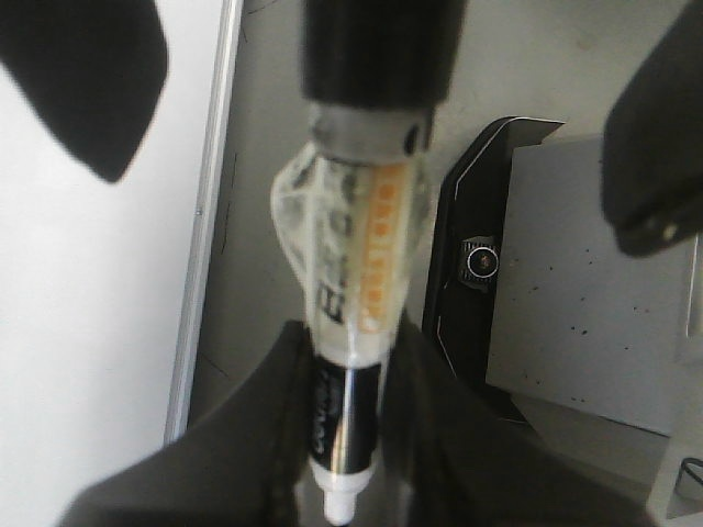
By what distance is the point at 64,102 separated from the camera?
7.3 cm

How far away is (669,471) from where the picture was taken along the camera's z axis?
43.7 cm

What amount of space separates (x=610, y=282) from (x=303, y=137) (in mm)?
649

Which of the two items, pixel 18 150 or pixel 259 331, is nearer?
pixel 18 150

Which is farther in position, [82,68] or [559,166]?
[559,166]

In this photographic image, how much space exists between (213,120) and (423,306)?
73.1 centimetres

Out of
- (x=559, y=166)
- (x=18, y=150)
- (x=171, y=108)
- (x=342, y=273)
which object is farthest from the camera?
(x=559, y=166)

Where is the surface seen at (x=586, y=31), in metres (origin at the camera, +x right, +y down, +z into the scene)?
(0.447, -0.398, 1.040)

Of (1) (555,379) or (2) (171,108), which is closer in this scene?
(2) (171,108)

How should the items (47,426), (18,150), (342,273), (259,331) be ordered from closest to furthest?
1. (342,273)
2. (18,150)
3. (47,426)
4. (259,331)

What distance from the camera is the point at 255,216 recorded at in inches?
41.57

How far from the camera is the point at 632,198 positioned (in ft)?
0.253

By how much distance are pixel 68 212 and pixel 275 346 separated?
0.815 feet

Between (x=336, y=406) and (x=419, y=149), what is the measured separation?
53 millimetres

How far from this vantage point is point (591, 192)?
644 millimetres

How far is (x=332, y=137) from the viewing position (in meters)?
0.084

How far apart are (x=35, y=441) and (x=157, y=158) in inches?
7.09

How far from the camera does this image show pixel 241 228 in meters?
1.056

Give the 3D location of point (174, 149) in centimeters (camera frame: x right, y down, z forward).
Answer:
(-12.0, -6.0, 36.4)

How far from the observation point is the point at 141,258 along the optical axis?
13.78 inches

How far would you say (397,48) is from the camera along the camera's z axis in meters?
0.076

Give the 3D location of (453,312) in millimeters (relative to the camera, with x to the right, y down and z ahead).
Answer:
(173, 126, 928)
